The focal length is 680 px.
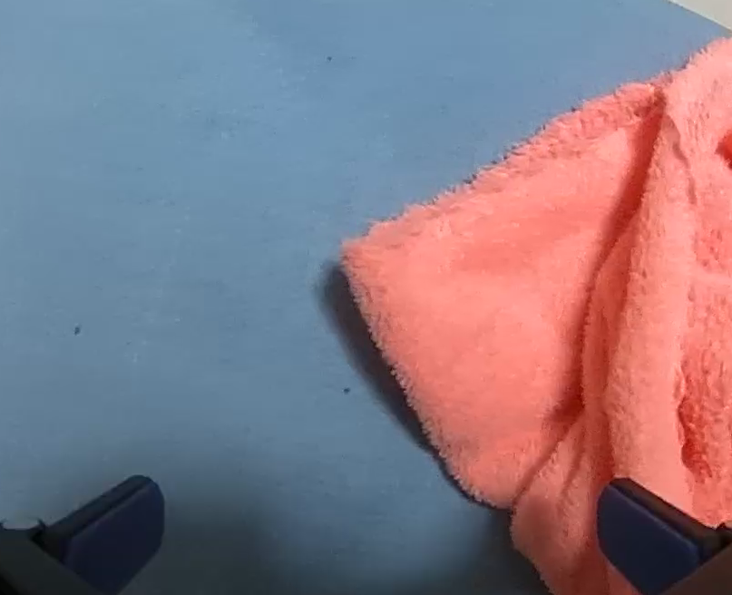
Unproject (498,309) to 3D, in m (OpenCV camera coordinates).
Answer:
(0.034, 0.003, 0.174)

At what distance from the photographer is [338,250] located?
191mm

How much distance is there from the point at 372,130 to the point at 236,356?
0.077 meters

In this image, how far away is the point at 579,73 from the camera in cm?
20.4

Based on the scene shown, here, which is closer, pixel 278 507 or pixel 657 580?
pixel 657 580

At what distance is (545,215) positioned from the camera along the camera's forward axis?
0.179 m

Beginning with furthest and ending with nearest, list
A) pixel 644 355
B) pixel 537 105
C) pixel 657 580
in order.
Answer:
1. pixel 537 105
2. pixel 644 355
3. pixel 657 580

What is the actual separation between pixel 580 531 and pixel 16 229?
0.187m

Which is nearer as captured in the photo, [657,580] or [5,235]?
[657,580]

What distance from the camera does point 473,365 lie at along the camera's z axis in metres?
0.172

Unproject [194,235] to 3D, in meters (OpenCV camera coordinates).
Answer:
(-0.050, -0.018, 0.192)

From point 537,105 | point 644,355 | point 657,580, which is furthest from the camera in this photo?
point 537,105

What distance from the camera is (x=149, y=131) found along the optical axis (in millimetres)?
199

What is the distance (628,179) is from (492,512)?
0.101 m

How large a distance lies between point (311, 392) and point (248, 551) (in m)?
0.048

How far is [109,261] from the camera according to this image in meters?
0.191

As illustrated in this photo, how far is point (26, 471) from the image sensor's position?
17.8 centimetres

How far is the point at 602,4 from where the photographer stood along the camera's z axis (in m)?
0.210

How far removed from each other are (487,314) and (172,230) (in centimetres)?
9.3

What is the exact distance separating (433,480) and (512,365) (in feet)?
0.126

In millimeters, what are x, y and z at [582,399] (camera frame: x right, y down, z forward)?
(57, 27, 171)

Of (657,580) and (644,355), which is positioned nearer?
(657,580)

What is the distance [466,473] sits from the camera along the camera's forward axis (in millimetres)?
174
